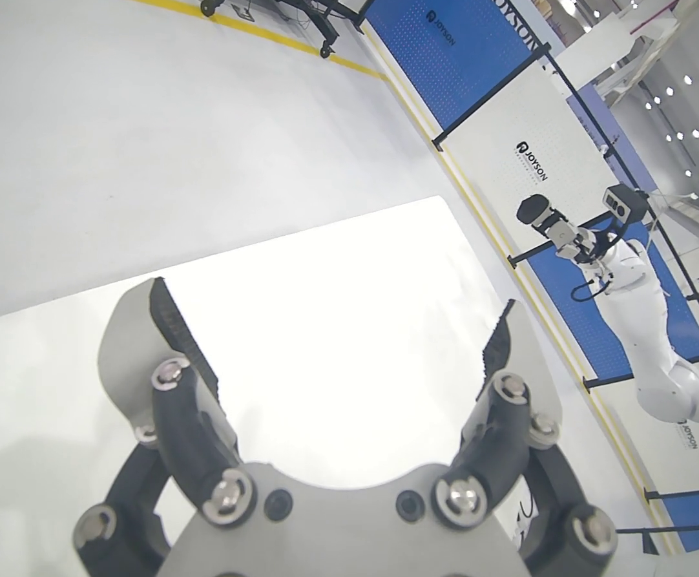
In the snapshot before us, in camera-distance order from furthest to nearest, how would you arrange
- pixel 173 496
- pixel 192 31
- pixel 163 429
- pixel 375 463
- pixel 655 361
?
1. pixel 192 31
2. pixel 655 361
3. pixel 375 463
4. pixel 173 496
5. pixel 163 429

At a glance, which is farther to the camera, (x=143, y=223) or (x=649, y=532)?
(x=649, y=532)

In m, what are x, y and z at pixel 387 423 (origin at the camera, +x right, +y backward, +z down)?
(0.050, -0.399, 0.175)

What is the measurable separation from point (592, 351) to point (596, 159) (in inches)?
69.13

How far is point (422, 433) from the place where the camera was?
1.437ft

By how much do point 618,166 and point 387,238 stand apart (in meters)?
3.07

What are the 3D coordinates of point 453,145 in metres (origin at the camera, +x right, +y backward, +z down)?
(1.045, -3.081, -1.439)

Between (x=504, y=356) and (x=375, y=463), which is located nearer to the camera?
(x=504, y=356)

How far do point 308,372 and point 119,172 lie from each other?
98.6 centimetres

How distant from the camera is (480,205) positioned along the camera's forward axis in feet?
10.20

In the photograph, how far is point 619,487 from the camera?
249.5 centimetres

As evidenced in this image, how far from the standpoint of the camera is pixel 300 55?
6.678 feet

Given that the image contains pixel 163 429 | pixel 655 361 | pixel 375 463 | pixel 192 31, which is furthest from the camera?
pixel 192 31

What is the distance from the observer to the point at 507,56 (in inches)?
99.50

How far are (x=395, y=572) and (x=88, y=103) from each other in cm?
139.0

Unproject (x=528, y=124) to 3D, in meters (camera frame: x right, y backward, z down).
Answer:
(1.559, -2.623, -1.432)

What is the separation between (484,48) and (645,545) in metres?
3.67

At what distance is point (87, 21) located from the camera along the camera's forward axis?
3.452 feet

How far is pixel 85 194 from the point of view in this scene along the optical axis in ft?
2.72

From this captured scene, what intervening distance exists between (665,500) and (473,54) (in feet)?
14.88

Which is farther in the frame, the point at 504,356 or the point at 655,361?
the point at 655,361

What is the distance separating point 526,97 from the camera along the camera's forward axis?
8.391 feet

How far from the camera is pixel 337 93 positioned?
2.16 m
